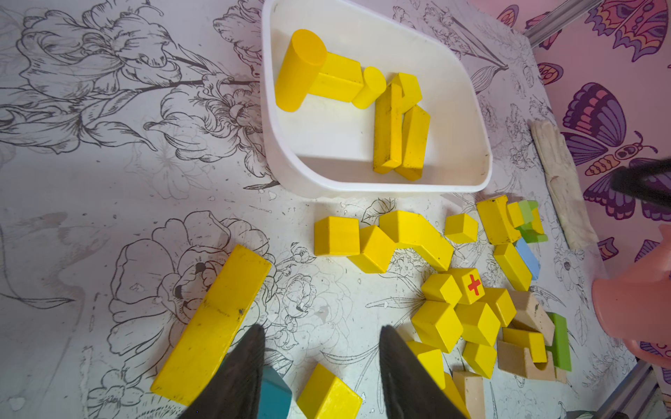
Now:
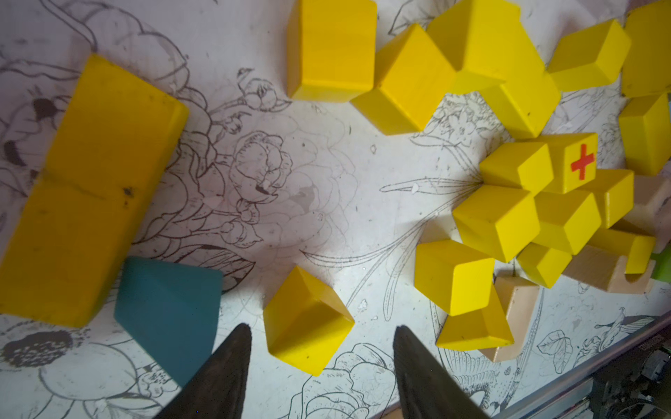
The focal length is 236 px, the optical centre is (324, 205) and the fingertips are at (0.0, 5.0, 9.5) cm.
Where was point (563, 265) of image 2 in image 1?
[492, 358]
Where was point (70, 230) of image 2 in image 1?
[209, 335]
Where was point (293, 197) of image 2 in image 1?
[316, 312]
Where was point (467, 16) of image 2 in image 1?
[396, 220]
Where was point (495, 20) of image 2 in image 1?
[409, 221]
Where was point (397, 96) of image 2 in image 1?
[371, 257]
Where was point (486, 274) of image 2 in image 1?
[438, 361]
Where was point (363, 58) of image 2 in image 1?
[354, 241]
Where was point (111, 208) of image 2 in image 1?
[231, 321]
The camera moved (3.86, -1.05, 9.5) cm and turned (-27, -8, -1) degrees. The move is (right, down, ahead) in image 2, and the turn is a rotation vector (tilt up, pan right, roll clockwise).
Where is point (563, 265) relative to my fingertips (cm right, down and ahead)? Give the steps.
Same point in image 1: (492, 358)
Lens distortion: small, but non-square pixels can throw off triangulation
Depth by eye ≈ 18.2 cm
Right of the camera ≈ 18.5 cm
Down from the camera ≈ 4.4 cm
Offset = (right, down, depth) − fingertips = (18.5, 4.4, 18.2) − (0.0, 5.0, 9.5) = (18.5, -0.6, 8.7) cm
Between the fingers? no
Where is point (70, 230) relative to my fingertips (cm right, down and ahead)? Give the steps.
Same point in image 1: (209, 335)
Lens distortion: small
With the camera's turn undone = (209, 335) rotated by (27, 8, 1) degrees = (258, 208)
Disparity in x = 258 − 70 = 188 px
Pixels from centre = 258 − 324 = -66 px
Depth = (focal length × move right − pixels from centre × move ahead) ÷ disparity = (236 × 3.86 − (-66) × 9.5) ÷ 188 = (910.96 − (-627)) ÷ 188 = 1537.96 ÷ 188 = 8.2 cm
Right of the camera = (x − centre x) × depth ÷ focal length = (70 − 324) × 8.2 ÷ 236 = -8.8 cm
Down from the camera = (y − centre y) × depth ÷ focal length = (230 − 205) × 8.2 ÷ 236 = 0.9 cm
Offset = (right, down, depth) − fingertips = (-8.8, 0.9, 8.2) − (0.0, 5.0, 9.5) = (-8.8, -4.1, -1.3) cm
Between the fingers? no
